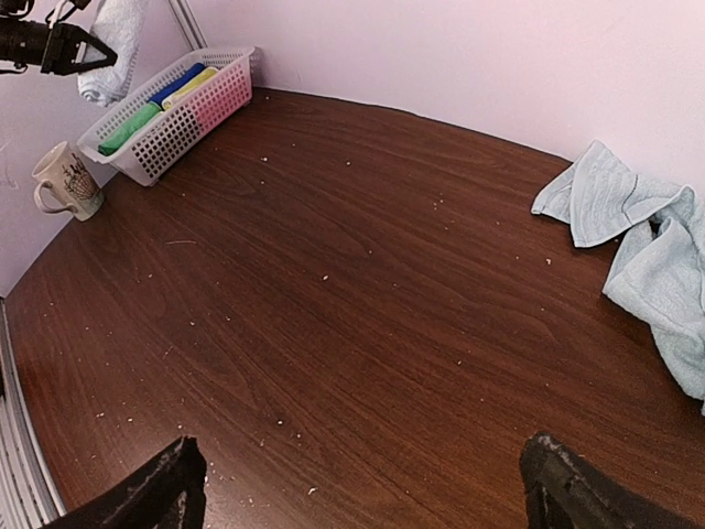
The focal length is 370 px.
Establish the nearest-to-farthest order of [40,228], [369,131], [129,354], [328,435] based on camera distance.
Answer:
[328,435] → [129,354] → [369,131] → [40,228]

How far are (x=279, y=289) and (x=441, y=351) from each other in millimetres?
178

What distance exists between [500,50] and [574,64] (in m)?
0.09

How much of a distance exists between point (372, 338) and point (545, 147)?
32.1 centimetres

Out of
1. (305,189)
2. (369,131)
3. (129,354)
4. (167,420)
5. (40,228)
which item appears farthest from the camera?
(40,228)

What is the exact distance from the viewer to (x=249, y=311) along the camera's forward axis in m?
0.38

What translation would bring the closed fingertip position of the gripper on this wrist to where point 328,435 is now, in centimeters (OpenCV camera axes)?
(-2.6, 8.8, 19.3)

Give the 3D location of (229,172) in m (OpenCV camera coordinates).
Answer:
(-0.195, -0.137, 0.537)

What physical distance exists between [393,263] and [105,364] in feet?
1.21

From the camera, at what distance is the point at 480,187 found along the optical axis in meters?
0.41

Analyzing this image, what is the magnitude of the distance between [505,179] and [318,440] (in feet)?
1.12

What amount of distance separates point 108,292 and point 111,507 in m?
0.50

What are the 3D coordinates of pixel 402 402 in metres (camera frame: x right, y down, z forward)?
(0.036, 0.114, 0.289)

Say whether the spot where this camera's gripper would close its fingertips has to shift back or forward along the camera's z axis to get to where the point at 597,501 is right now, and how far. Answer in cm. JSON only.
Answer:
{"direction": "back", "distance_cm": 3.8}

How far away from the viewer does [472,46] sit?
1.239ft

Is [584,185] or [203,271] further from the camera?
[203,271]

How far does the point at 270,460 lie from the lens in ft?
0.92

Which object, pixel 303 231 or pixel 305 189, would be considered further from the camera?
pixel 305 189

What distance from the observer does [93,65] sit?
0.36 metres

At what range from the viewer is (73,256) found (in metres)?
0.53

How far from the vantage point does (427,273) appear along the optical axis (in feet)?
1.17

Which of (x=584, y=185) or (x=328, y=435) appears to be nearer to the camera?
(x=328, y=435)

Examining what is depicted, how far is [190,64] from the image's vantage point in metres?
0.71

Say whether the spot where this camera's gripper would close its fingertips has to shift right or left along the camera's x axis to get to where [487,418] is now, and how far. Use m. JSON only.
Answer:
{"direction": "right", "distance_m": 0.100}

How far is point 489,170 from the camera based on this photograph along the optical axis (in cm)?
42.1

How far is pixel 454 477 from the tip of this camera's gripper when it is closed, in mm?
200

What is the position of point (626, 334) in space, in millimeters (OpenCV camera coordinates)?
(240, 64, 270)
